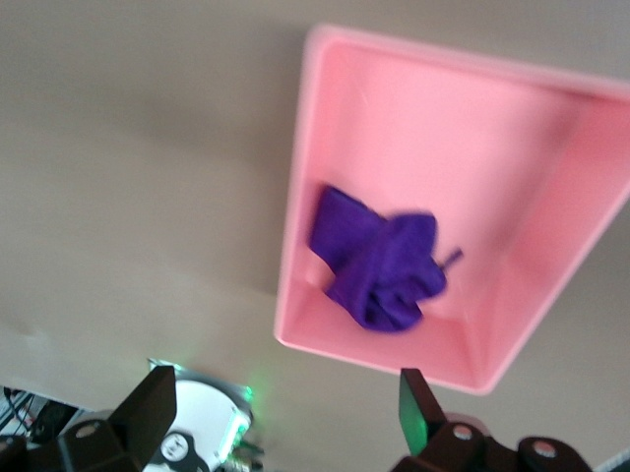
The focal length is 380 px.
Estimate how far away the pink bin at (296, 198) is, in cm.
30.7
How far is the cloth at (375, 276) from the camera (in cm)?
43.9
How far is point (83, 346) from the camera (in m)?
0.703
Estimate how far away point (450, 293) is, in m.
0.477
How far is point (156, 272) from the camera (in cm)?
55.6
